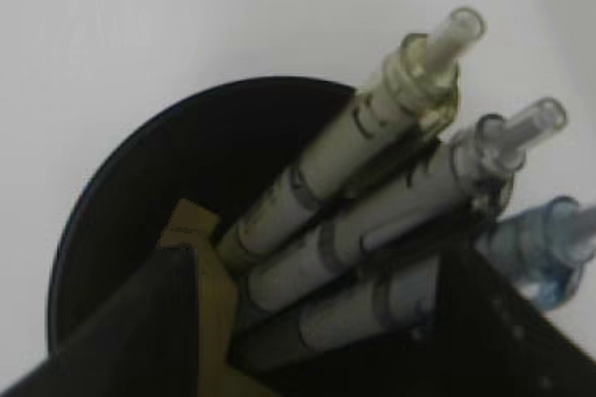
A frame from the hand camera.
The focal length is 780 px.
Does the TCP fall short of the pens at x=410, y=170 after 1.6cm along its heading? yes
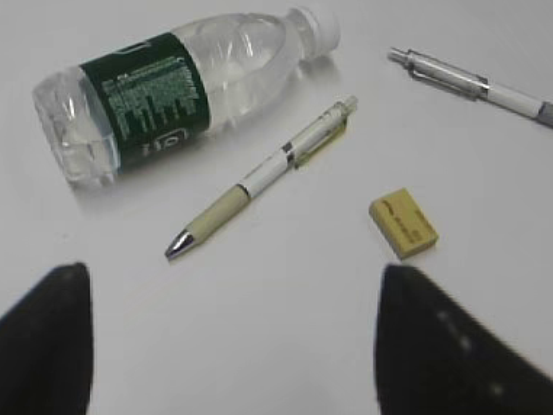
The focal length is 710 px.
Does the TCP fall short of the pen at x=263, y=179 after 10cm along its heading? yes
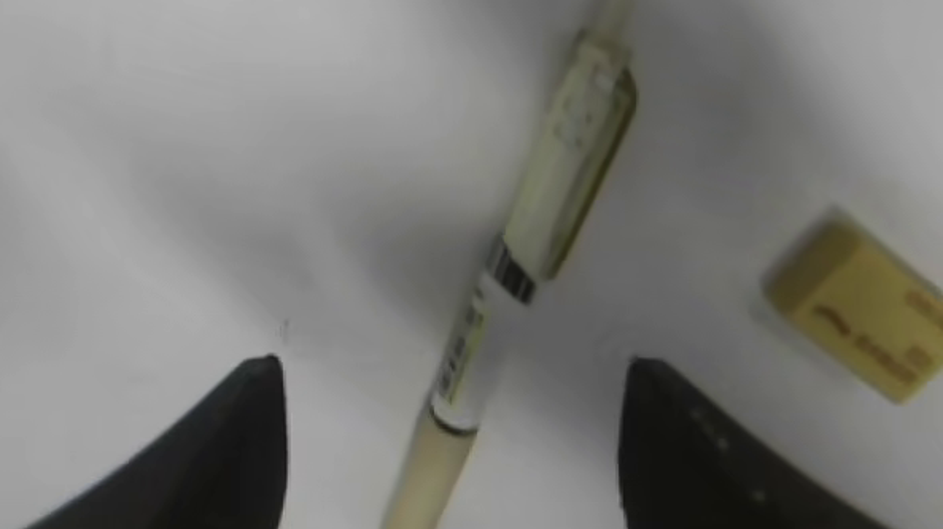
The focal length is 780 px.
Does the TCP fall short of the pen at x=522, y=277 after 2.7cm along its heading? yes
